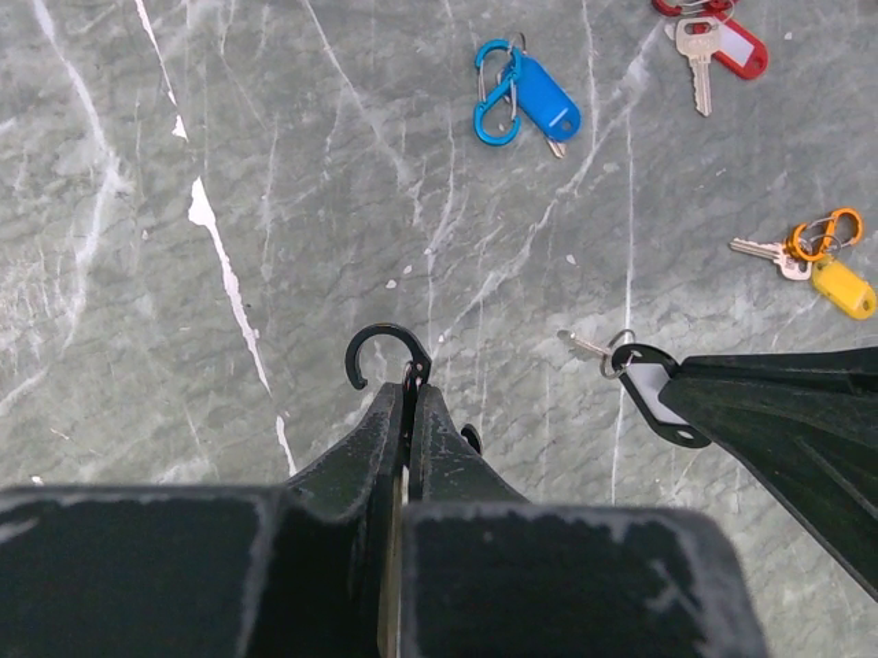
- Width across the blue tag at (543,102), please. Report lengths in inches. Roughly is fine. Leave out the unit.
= 1
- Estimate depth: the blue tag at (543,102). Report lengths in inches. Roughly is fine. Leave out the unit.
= 11
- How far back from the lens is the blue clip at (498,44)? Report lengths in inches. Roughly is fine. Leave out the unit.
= 10
